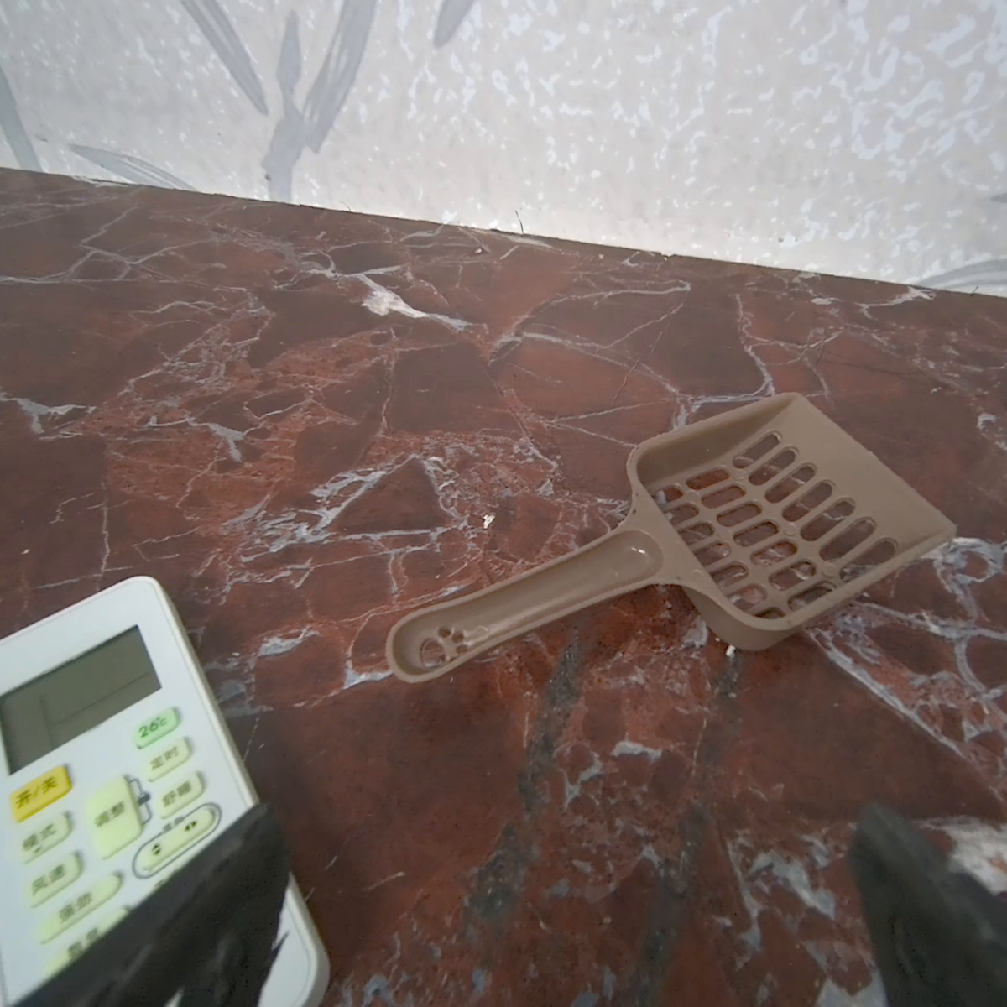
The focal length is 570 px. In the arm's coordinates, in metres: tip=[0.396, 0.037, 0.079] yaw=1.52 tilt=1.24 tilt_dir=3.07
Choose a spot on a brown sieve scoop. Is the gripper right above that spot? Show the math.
Brown sieve scoop: at (770, 519)
Where the gripper would land: (541, 924)
Error right in the image ≈ 0.092 m
Error up in the image ≈ 0.128 m
Image right, in the arm's axes = (cos(yaw), sin(yaw)) = (cos(1.52), sin(1.52)) = (0.051, 0.999)
Image up, in the arm's axes = (-sin(yaw), cos(yaw)) = (-0.999, 0.051)
Move = error right × image right + error up × image up = 0.092 × (0.051, 0.999) + 0.128 × (-0.999, 0.051) = (-0.123, 0.098) m
Target = tip + move = (0.396, 0.037) + (-0.123, 0.098) = (0.273, 0.135) m
Length of the move = √((-0.123)² + 0.098²) = 0.157 m
Lined up (within 0.02 m)? 0.157 ≥ 0.02, so no
